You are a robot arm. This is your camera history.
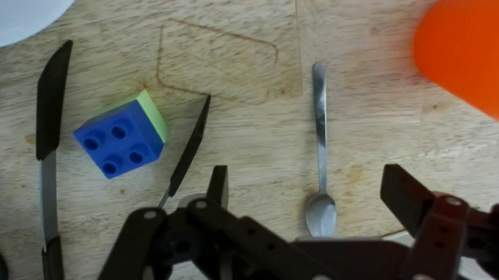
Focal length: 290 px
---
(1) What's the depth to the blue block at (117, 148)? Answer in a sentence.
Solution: It's roughly 5.9 inches from the lens.
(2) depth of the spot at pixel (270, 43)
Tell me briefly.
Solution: Around 6.9 inches.
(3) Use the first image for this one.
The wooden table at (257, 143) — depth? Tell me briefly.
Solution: Roughly 8.0 inches from the viewpoint.
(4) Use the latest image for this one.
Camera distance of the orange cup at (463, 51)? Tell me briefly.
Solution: Approximately 5.5 inches.
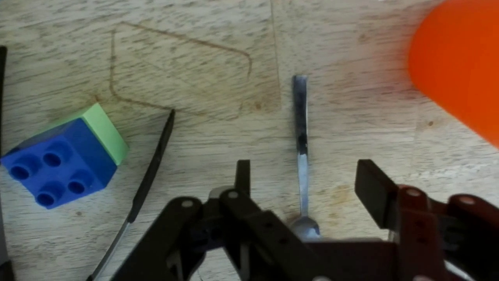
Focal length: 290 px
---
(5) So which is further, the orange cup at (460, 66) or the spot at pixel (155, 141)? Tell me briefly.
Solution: The spot at pixel (155, 141), by depth.
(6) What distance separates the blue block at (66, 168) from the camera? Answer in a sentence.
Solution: That's 5.0 inches.
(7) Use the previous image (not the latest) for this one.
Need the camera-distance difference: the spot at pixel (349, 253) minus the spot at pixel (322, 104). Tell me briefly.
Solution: Something like -4.1 inches.
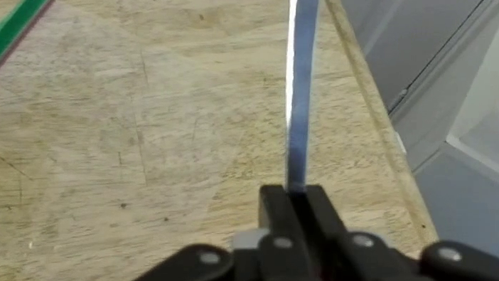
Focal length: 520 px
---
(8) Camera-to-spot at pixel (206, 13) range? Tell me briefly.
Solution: 14.3 inches.
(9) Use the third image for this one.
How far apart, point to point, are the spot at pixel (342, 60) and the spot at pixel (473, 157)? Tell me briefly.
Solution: Just about 6.4 inches.
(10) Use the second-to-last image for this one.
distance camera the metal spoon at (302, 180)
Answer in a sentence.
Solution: The camera is 7.4 inches from the metal spoon at (302, 180).
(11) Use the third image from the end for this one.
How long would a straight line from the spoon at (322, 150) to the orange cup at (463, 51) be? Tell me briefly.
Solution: Around 3.9 inches.
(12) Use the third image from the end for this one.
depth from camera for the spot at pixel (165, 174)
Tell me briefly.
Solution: 8.1 inches or so.
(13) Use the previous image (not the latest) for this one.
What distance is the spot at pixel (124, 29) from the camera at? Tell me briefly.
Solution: About 5.5 inches.
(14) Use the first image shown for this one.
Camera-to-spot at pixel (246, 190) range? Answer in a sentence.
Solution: Its depth is about 8.6 inches.
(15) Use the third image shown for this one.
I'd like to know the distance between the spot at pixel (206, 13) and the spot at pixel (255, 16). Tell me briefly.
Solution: Roughly 1.4 inches.
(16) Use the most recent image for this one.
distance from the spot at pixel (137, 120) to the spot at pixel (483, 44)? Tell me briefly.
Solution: Best guess: 16.9 inches.
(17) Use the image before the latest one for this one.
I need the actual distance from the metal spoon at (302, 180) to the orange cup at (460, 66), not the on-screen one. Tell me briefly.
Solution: ~4.1 inches
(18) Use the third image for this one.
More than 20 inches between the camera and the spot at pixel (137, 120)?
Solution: no
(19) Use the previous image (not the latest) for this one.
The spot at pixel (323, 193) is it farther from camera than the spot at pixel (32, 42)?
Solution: yes
